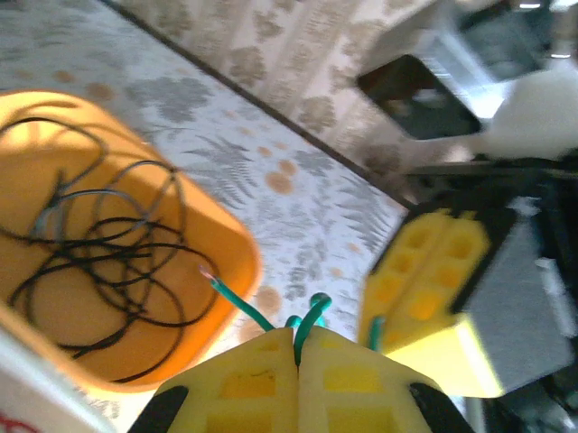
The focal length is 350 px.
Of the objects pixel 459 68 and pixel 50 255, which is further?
pixel 50 255

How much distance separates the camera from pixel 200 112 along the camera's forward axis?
0.48 metres

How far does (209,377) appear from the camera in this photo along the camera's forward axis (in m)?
0.07

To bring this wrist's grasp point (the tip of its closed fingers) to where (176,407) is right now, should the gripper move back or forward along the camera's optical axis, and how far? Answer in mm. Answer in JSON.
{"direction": "back", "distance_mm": 36}

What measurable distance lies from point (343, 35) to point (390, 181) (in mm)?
263

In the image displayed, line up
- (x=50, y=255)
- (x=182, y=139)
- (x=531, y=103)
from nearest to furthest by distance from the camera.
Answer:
1. (x=531, y=103)
2. (x=50, y=255)
3. (x=182, y=139)

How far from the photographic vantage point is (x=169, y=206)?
1.057 ft

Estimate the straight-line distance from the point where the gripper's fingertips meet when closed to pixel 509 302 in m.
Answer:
0.07

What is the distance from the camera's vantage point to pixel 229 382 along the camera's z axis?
71 millimetres

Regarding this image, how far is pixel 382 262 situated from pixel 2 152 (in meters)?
0.31

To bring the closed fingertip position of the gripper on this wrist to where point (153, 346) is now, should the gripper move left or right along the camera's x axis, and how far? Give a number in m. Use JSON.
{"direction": "left", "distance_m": 0.108}

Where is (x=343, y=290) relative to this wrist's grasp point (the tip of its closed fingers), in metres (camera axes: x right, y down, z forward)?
(0.058, 0.052, 0.316)

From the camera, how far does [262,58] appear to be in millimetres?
569

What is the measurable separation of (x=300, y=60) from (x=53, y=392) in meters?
0.52

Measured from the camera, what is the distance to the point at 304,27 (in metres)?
0.52

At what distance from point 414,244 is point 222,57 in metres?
0.56

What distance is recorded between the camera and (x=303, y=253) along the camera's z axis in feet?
1.36

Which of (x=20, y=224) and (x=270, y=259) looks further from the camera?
(x=270, y=259)

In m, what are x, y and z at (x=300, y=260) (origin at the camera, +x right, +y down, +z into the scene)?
(0.009, 0.050, 0.406)

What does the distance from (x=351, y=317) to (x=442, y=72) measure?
0.33 meters

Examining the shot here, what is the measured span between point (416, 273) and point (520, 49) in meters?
0.08

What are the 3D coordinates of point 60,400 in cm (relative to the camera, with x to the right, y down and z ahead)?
(-11.9, 9.4, 17.8)

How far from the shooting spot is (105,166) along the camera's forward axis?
326mm

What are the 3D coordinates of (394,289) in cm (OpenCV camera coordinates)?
(3.7, 2.6, 12.7)

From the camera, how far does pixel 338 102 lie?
580 mm

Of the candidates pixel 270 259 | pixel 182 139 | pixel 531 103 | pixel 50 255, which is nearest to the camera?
pixel 531 103
